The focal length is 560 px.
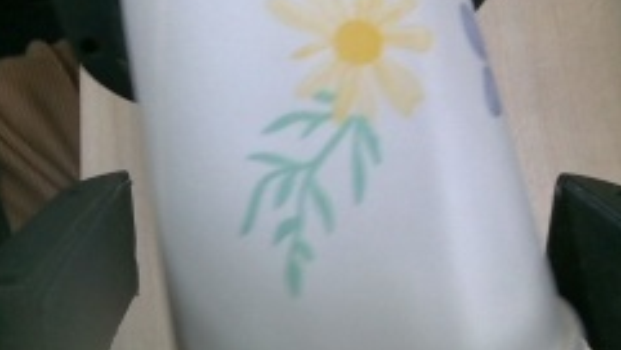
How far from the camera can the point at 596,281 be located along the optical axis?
0.081 m

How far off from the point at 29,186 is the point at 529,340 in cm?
26.8

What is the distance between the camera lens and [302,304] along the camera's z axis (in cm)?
6.9

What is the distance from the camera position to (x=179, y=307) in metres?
0.077

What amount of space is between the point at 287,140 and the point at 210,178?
12mm

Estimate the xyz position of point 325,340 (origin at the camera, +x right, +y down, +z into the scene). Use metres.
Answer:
(0.002, 0.020, 0.069)

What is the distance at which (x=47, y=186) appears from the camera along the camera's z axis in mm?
278

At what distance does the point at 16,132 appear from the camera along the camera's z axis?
0.284m

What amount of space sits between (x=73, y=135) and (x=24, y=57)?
63 mm

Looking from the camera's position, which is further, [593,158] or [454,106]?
[593,158]

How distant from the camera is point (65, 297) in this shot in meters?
0.068

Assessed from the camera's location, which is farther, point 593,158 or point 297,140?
point 593,158

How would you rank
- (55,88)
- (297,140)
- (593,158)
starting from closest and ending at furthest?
(297,140)
(593,158)
(55,88)

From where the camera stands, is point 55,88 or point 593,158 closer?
point 593,158

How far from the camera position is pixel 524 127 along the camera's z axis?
0.577 ft

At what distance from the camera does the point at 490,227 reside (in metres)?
0.073

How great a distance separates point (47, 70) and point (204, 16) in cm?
27.3

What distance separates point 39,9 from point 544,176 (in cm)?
35.6

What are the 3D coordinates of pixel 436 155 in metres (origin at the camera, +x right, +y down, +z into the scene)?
(0.015, -0.002, 0.069)

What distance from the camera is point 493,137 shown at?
0.075m

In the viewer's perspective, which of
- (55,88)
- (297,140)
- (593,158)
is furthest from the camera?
(55,88)

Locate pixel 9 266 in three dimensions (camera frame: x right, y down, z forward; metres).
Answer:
(-0.036, 0.011, 0.065)

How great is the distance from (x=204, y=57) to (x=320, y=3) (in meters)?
0.016
